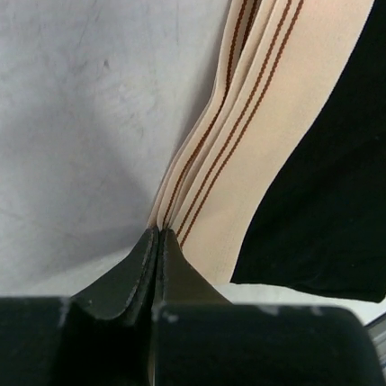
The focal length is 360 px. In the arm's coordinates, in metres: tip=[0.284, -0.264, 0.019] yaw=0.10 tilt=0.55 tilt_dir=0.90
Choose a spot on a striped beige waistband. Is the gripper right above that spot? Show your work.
Striped beige waistband: pixel (267, 127)
Where the gripper would land: (160, 231)
Error right in the image ≈ 0.044 m
Error up in the image ≈ 0.043 m
Image right, in the arm's axes = (cos(yaw), sin(yaw)) = (cos(0.10), sin(0.10)) = (0.995, 0.100)
Image up, in the arm's axes = (-sin(yaw), cos(yaw)) = (-0.100, 0.995)
Move = error right × image right + error up × image up = 0.044 × (0.995, 0.100) + 0.043 × (-0.100, 0.995) = (0.039, 0.047) m
New position = tip + move = (0.284, -0.264) + (0.039, 0.047) = (0.323, -0.217) m
Length of the move = √(0.039² + 0.047²) = 0.061 m
Lined up (within 0.02 m)? 0.061 ≥ 0.02, so no
